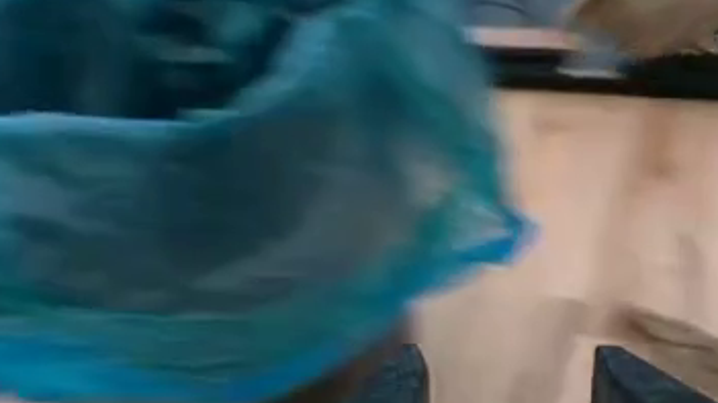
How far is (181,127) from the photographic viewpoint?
179 millimetres

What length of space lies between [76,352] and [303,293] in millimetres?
70

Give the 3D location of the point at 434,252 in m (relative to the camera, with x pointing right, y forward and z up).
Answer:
(0.028, 0.243, -0.019)

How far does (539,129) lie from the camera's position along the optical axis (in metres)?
0.628

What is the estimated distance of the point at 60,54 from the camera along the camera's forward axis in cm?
35.8

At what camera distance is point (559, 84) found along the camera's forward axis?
0.685m

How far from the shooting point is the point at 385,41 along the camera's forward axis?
249mm

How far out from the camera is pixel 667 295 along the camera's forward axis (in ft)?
1.347

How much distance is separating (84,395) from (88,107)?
19.6 centimetres

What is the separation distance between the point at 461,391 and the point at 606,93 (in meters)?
0.415

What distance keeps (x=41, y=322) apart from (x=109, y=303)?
27mm

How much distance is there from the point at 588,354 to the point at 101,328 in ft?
0.937

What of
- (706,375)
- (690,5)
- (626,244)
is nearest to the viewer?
(690,5)

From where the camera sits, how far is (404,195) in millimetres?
242

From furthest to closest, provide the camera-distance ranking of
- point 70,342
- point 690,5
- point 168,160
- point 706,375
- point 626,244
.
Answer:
point 626,244
point 706,375
point 690,5
point 70,342
point 168,160

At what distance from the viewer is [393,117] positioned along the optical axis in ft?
0.803

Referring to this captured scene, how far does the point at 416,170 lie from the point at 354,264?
0.190ft

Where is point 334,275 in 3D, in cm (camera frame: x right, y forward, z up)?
(-0.7, 20.7, -2.3)

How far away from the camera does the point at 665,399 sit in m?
0.076

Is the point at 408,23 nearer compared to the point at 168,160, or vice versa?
the point at 168,160

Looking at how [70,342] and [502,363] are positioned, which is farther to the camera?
[502,363]

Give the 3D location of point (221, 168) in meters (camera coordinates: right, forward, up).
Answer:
(-0.035, 0.183, 0.008)
